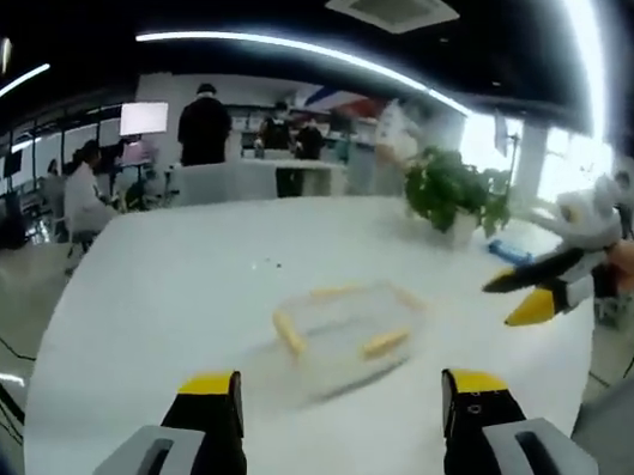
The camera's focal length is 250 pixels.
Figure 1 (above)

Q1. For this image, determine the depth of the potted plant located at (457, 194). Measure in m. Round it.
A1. 0.66 m.

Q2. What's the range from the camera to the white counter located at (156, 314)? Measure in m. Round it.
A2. 0.34 m.

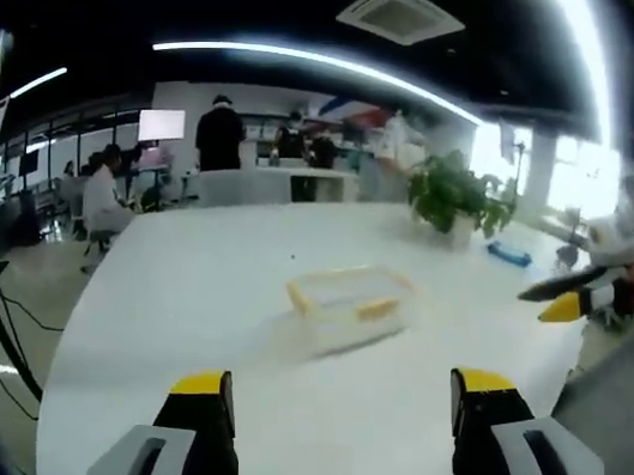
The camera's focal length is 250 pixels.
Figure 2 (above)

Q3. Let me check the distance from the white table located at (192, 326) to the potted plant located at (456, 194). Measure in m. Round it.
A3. 0.78 m.

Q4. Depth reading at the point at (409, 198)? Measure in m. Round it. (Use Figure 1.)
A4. 0.85 m.

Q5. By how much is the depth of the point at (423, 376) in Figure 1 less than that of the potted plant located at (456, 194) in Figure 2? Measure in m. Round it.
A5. 0.45 m.

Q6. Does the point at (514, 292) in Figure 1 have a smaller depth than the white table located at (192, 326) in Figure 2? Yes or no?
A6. No.

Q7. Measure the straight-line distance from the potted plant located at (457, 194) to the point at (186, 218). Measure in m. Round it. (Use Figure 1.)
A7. 0.89 m.

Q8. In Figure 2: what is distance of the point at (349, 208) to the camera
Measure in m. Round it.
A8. 1.22 m.

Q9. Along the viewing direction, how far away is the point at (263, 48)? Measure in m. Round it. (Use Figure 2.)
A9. 2.61 m.

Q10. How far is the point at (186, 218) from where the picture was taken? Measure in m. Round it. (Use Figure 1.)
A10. 0.82 m.

